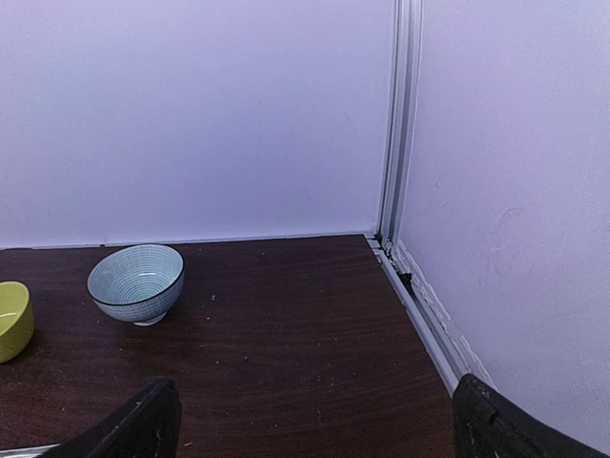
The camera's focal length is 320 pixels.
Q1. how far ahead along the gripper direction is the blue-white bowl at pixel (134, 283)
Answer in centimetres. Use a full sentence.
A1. To be level with the blue-white bowl at pixel (134, 283), the gripper must still advance 21.8 centimetres.

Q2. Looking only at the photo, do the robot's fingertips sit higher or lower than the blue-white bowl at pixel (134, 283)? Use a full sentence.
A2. In the photo, the robot's fingertips appear lower than the blue-white bowl at pixel (134, 283).

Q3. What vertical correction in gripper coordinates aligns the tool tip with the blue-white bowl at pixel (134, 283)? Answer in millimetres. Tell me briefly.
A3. It's 108 millimetres down in the gripper's frame.

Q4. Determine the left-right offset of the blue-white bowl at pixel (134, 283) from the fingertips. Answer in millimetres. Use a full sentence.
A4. Seen from the wrist camera, the blue-white bowl at pixel (134, 283) is offset from the fingertips by 206 millimetres left.

